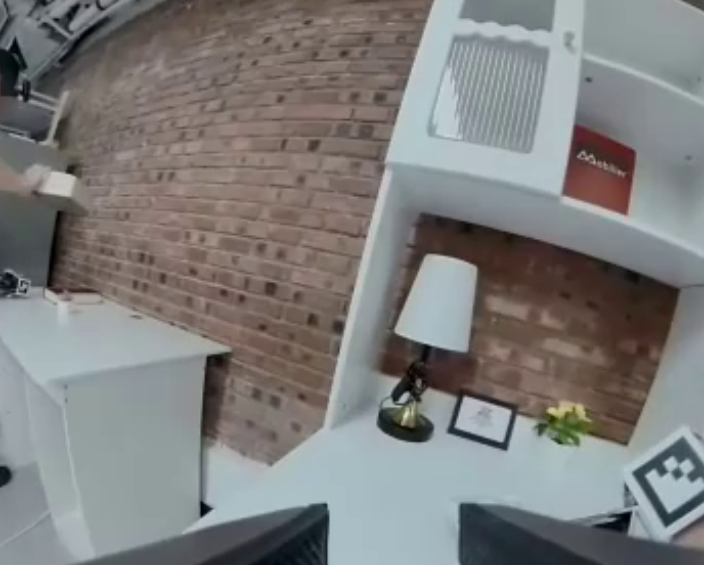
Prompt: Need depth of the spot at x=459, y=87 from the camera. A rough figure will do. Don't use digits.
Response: Fifty-two centimetres

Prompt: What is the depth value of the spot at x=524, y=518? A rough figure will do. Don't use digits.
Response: Six centimetres

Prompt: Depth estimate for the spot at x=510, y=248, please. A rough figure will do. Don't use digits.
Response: Seventy-five centimetres

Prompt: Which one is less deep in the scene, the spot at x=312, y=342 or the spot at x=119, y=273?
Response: The spot at x=312, y=342

